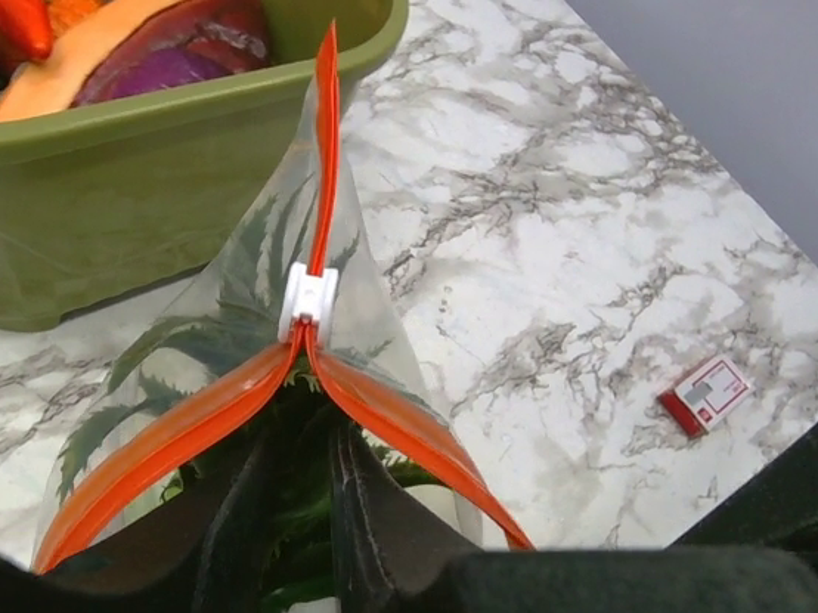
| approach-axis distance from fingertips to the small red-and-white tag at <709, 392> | 0.193 m |
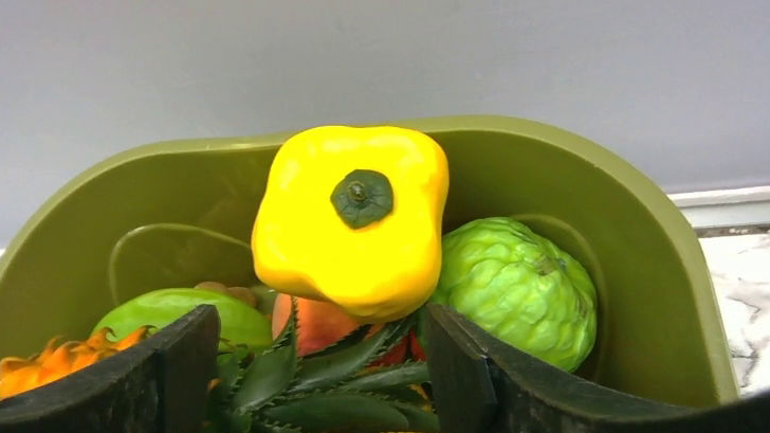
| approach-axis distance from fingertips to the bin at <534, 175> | 0.061 m |
